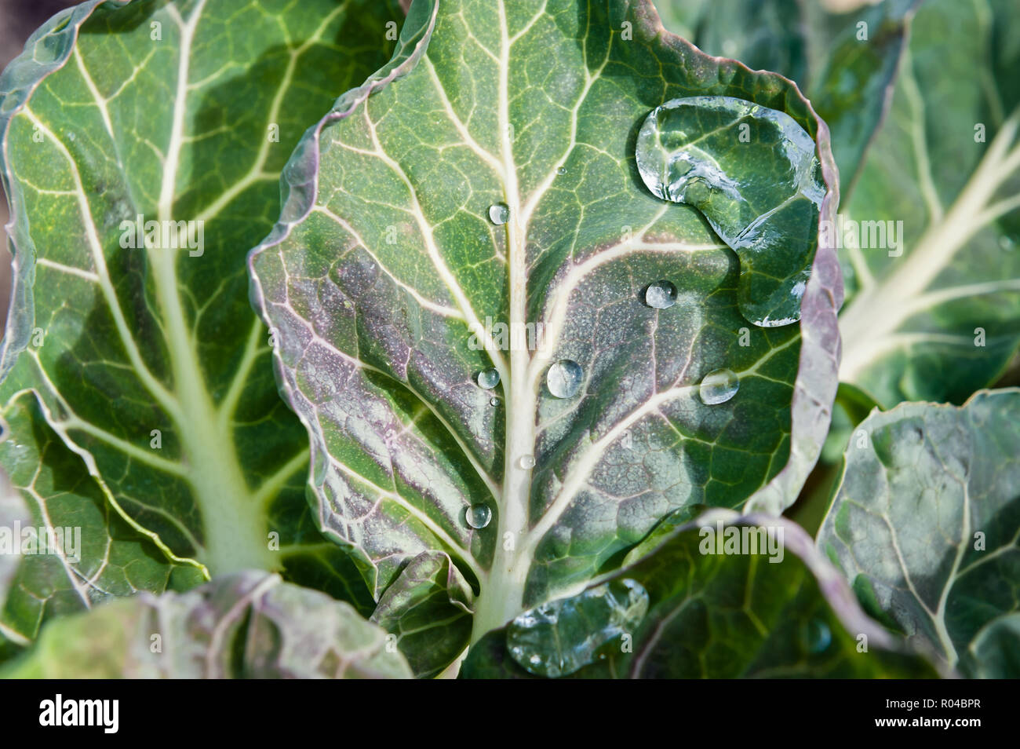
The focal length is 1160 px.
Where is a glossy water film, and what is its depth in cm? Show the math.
Location: (741, 190)
Opposite edges: (684, 98), (799, 319)
Span in pixels = √((799 - 684)² + (319 - 98)²) = 249 px
Actual span ≈ 2.6 cm
Distance from the camera = focal length · actual span / span in pixels = 1160 · 2.6 / 249 = 12.1 cm
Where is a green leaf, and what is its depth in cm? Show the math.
Location: (710, 616)
Opposite edges: (469, 653), (927, 661)
Span in pixels = √((927 - 469)² + (661 - 653)²) = 458 px
Actual span ≈ 4.2 cm
Distance from the camera = focal length · actual span / span in pixels = 1160 · 4.2 / 458 = 10.6 cm
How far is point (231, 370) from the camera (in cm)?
13.5
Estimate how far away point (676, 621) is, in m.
0.11
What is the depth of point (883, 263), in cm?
16.2
